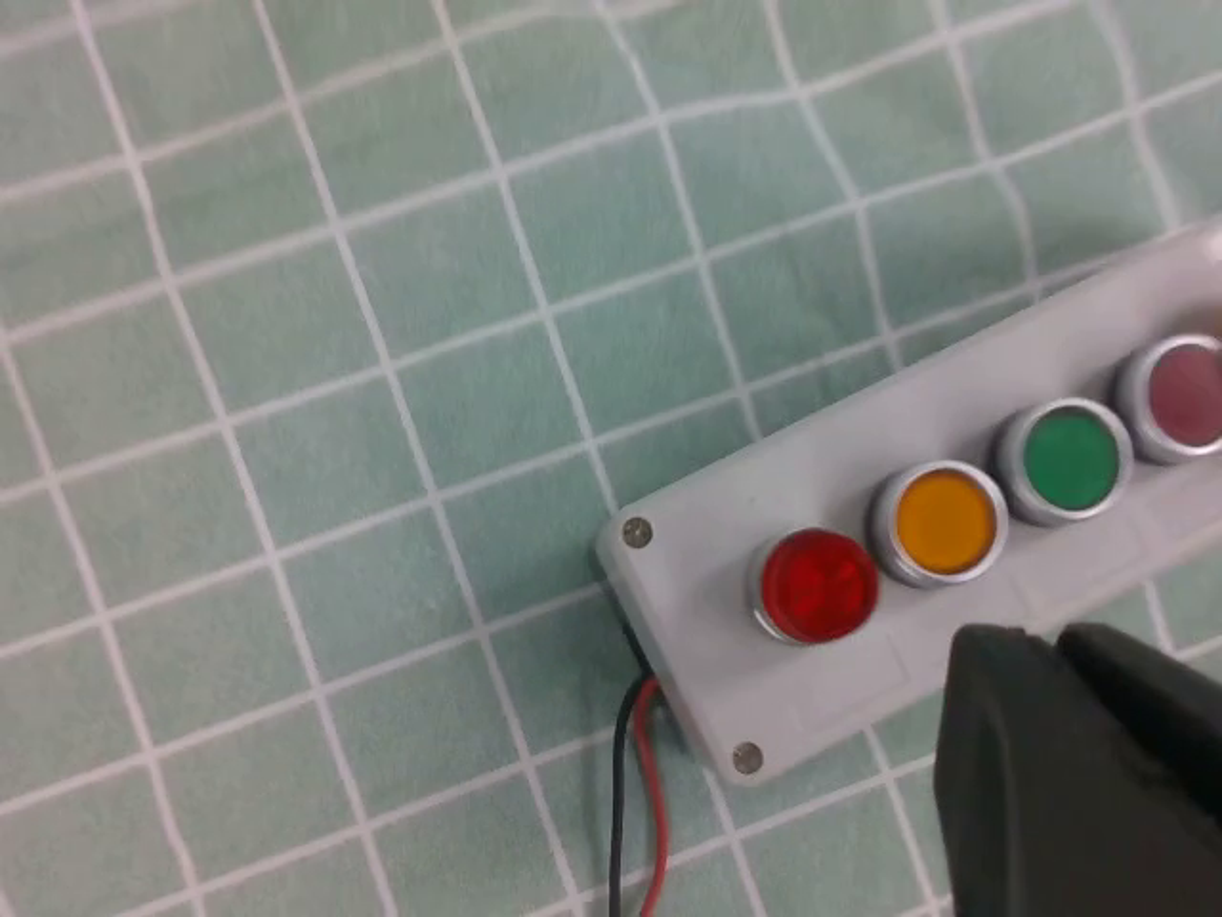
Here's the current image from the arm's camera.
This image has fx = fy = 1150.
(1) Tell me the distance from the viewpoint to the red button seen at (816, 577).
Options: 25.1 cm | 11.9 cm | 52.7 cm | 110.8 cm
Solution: 25.1 cm
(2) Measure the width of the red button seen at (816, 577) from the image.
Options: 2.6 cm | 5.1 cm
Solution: 2.6 cm
